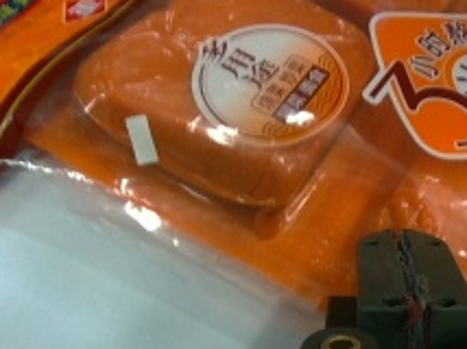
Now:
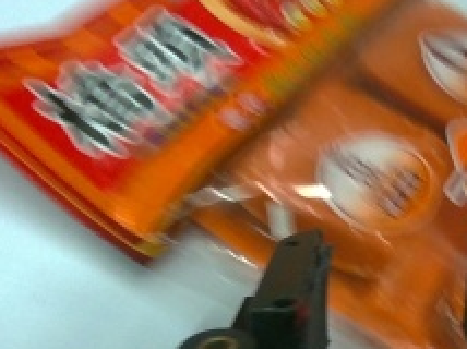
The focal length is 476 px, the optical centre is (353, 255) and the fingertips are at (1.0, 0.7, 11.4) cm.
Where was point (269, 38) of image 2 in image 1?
out of view
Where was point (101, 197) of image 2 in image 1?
out of view
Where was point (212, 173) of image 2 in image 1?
[51, 77]
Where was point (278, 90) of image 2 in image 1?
out of view
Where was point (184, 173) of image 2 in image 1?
[13, 79]
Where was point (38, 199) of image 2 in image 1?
out of view
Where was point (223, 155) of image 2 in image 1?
[66, 53]
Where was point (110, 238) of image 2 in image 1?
out of view
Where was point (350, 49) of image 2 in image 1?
out of view
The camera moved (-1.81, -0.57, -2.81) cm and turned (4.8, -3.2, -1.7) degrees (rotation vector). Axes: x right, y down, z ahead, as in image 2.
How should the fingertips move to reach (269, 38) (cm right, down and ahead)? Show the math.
Same point in image 1: out of view, so can't triangulate
Depth ~ 17.3 cm
Right of the camera = (x - centre x) * depth / focal length = (269 - 353) * 17.3 / 476 = -3.1 cm
Down from the camera = (y - centre y) * depth / focal length = (38 - 255) * 17.3 / 476 = -7.9 cm
From the fingertips = (right, down, depth) - fingertips = (-3.1, -7.9, 17.3) - (1.0, 0.7, 11.4) = (-4.1, -8.6, 5.9) cm
Is that point where the fingertips would close? no
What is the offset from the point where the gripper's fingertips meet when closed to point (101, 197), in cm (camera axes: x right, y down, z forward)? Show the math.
Same point in image 1: out of view, so can't triangulate
Depth ~ 13.4 cm
Right of the camera = (x - centre x) * depth / focal length = (101 - 353) * 13.4 / 476 = -7.1 cm
Down from the camera = (y - centre y) * depth / focal length = (197 - 255) * 13.4 / 476 = -1.6 cm
From the fingertips = (right, down, depth) - fingertips = (-7.1, -1.6, 13.4) - (1.0, 0.7, 11.4) = (-8.1, -2.3, 2.0) cm
Is that point where the fingertips would close? no
